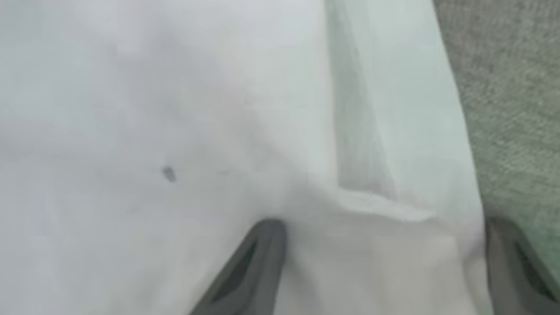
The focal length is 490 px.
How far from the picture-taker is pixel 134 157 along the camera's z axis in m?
0.118

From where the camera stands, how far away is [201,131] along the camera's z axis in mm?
116

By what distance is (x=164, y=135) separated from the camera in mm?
118

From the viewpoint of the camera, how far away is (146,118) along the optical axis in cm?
11.7

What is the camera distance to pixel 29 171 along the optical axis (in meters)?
0.120
